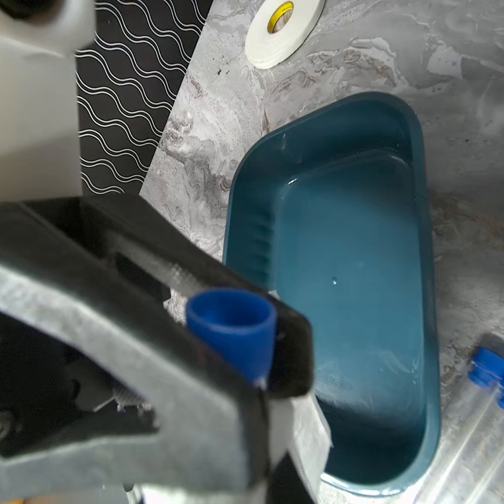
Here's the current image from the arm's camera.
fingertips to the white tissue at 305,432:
3 centimeters.
